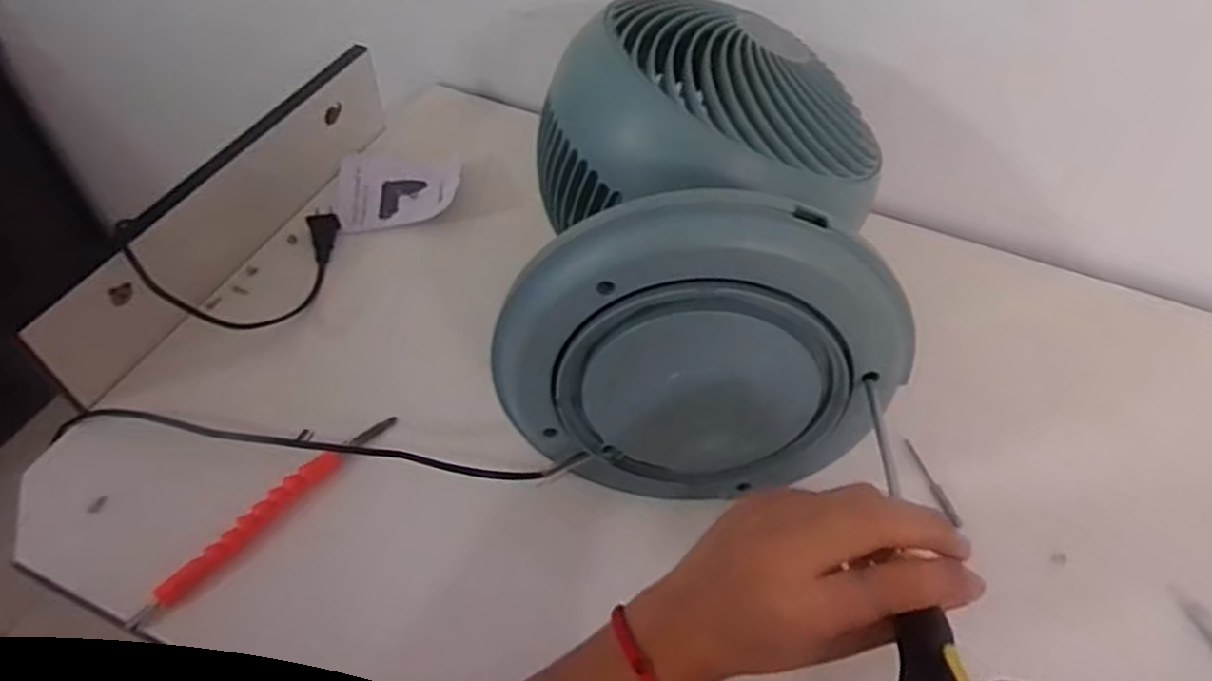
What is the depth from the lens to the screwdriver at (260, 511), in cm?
53.9
